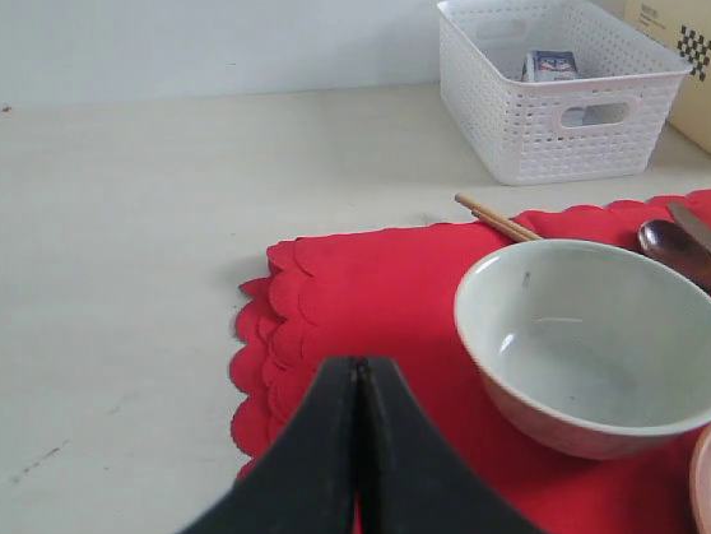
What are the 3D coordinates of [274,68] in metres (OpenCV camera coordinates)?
(-0.083, -0.205, 0.637)

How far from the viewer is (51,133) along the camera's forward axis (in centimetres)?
58.8

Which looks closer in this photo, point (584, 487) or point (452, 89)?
point (584, 487)

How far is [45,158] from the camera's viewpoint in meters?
0.55

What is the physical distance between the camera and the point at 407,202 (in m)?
0.49

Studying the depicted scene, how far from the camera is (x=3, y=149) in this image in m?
0.56

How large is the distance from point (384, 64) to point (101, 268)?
0.37 m

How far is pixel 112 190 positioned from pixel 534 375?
356mm

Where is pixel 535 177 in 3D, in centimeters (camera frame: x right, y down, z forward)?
(14.4, -7.1, 49.8)

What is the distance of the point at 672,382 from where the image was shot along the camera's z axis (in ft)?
1.04

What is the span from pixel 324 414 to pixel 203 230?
38.6 cm

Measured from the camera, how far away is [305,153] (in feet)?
1.80

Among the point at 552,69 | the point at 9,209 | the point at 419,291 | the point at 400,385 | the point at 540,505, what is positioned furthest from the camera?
the point at 552,69

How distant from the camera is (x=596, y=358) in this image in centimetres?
35.0

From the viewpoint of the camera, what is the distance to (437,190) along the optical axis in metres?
0.50

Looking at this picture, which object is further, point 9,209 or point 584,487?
point 9,209

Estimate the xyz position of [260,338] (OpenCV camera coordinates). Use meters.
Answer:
(-0.055, 0.042, 0.368)

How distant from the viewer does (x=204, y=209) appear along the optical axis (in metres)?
0.48

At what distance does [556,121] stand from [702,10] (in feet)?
0.56

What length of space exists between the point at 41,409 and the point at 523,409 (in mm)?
245

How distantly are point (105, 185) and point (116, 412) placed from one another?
242 millimetres

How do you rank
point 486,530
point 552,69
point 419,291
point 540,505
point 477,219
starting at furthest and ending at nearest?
1. point 552,69
2. point 477,219
3. point 419,291
4. point 540,505
5. point 486,530

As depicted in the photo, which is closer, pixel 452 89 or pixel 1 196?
pixel 1 196
